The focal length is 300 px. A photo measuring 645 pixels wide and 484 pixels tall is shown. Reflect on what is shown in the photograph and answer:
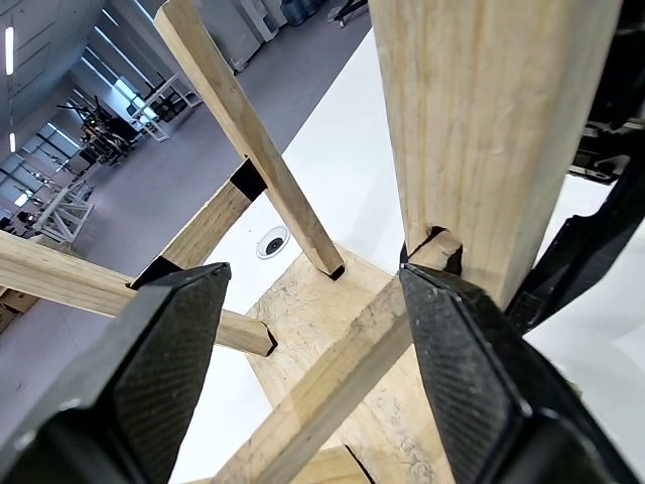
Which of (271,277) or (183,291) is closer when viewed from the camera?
(183,291)

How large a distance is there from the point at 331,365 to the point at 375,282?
0.570 feet

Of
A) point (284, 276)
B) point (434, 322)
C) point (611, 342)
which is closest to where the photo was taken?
point (434, 322)

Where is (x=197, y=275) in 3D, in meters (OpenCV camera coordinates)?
(-0.034, 0.005, 0.082)

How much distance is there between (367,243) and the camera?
294 millimetres

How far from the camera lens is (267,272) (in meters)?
0.35

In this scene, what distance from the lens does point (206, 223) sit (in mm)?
206

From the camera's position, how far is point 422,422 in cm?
18.3

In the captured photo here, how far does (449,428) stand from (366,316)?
40 mm

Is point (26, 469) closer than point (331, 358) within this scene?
Yes

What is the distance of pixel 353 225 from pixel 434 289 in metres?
0.25

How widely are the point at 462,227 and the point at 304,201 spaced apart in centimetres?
16.1

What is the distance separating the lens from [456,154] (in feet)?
0.25

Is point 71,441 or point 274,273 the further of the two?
point 274,273

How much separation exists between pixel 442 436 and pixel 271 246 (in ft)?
1.06

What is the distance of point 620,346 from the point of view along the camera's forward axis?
15.5cm

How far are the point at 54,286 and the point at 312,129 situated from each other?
1.409 ft

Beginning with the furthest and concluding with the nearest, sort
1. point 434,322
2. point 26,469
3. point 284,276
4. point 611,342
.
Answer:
point 284,276
point 611,342
point 434,322
point 26,469

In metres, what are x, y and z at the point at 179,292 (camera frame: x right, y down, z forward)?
(-0.033, 0.008, 0.071)

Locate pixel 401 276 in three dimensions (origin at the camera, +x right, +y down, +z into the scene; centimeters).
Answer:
(2.3, 0.6, 8.9)

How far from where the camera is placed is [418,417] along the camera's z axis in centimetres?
18.6

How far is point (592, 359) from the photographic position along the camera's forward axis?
15.9cm

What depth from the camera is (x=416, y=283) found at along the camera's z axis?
0.08m
